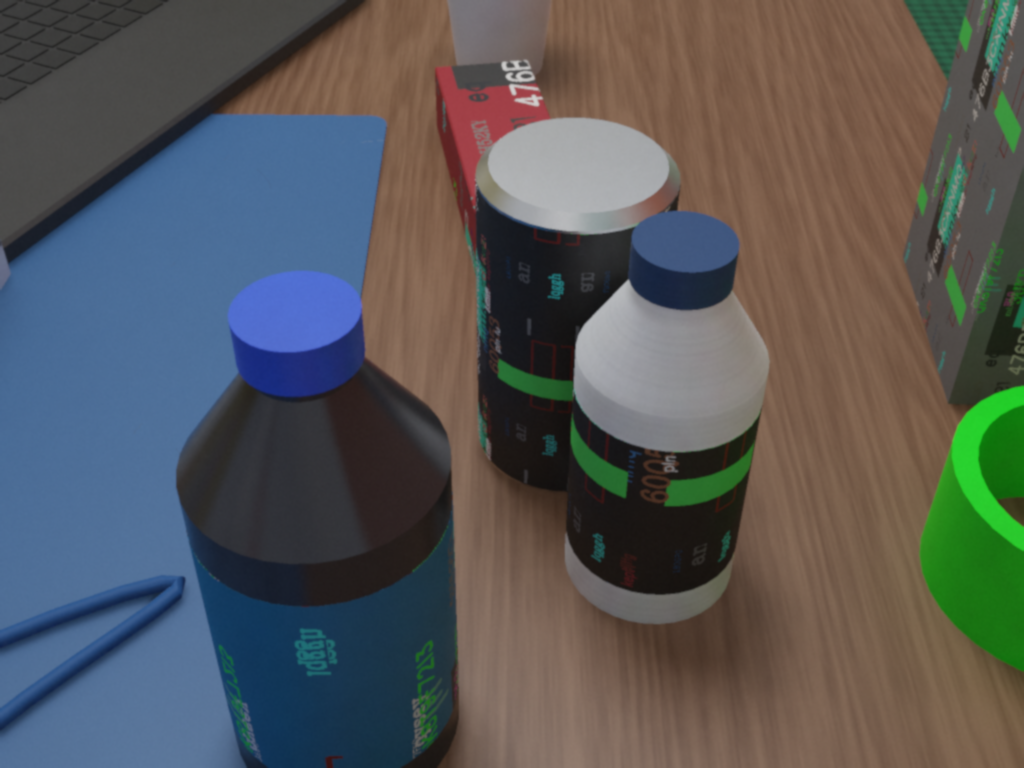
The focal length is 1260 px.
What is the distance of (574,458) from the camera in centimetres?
39.7

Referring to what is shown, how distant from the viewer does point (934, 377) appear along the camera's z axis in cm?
51.3

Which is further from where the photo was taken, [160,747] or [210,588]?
[160,747]

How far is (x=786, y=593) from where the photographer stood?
428 millimetres

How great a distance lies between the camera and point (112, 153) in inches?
24.12

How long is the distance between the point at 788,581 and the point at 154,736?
0.698 feet

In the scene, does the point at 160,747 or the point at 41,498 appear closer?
the point at 160,747

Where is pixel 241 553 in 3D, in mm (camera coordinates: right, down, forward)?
(-63, 39, 293)

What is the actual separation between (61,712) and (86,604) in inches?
1.51

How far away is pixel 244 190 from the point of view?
61.1 centimetres

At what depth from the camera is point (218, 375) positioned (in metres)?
0.51

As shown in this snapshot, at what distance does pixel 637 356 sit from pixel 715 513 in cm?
6.3

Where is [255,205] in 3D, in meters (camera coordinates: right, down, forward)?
(-0.122, -0.085, 0.601)

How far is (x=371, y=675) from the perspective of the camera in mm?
324

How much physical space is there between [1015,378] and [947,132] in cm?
10.6

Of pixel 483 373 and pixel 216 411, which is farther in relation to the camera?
pixel 483 373

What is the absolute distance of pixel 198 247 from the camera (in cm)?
57.4
